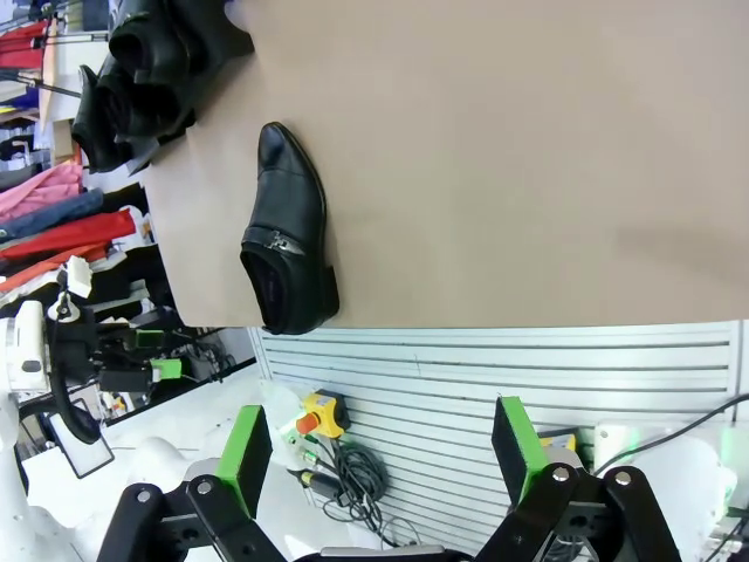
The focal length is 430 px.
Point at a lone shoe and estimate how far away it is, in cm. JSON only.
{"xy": [287, 252], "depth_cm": 49.4}
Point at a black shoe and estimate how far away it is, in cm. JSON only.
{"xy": [146, 64], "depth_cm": 46.7}
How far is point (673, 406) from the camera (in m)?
0.421
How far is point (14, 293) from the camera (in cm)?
140.7
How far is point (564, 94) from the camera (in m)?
0.304
